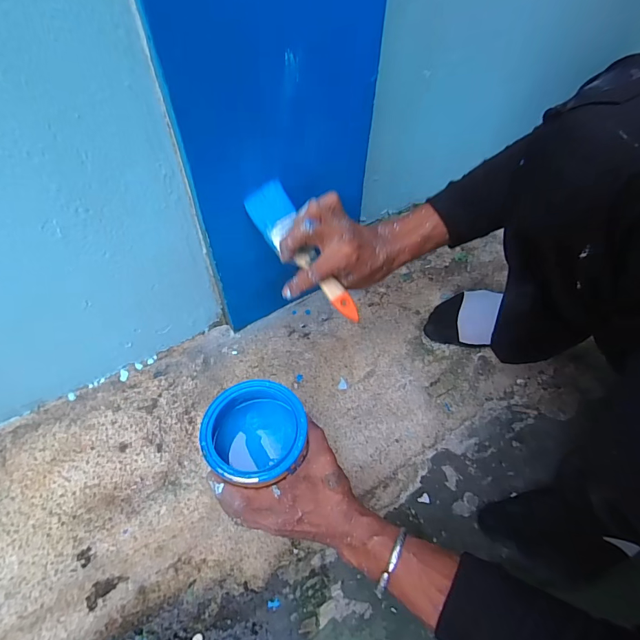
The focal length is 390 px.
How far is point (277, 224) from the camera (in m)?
0.442
